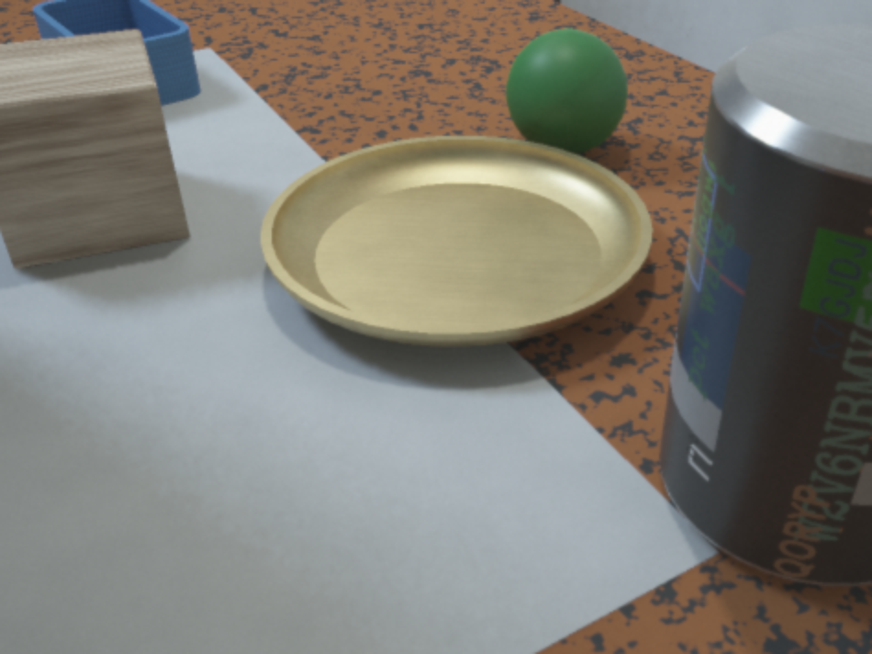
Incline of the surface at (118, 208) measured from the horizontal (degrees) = 90
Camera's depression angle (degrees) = 36
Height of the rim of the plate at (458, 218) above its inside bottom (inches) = 0.5
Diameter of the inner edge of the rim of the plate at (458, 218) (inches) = 5.0
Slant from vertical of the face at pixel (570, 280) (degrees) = 90
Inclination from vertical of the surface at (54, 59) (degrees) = 90
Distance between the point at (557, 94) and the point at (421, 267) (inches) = 3.8
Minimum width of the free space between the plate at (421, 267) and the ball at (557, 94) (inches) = 0.4
